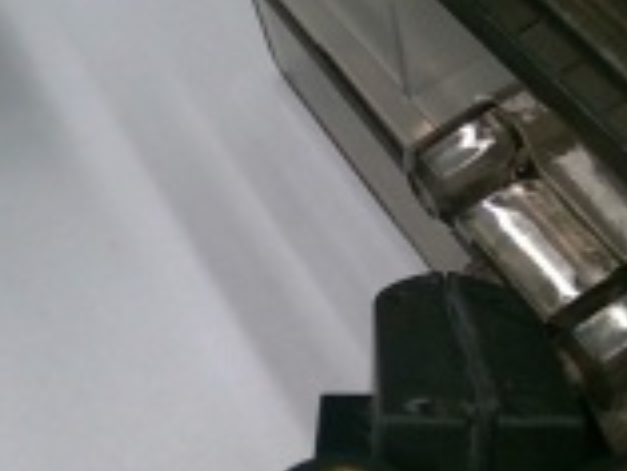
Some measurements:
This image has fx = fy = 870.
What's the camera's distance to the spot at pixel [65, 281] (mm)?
About 208 millimeters.
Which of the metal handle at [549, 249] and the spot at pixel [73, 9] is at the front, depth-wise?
The metal handle at [549, 249].
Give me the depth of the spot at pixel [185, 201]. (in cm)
About 21.2 centimeters.
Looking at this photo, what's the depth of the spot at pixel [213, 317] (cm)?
About 19.4 centimeters.
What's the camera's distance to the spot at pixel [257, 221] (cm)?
About 20.5 centimeters.
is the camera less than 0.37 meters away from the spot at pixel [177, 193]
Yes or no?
Yes.
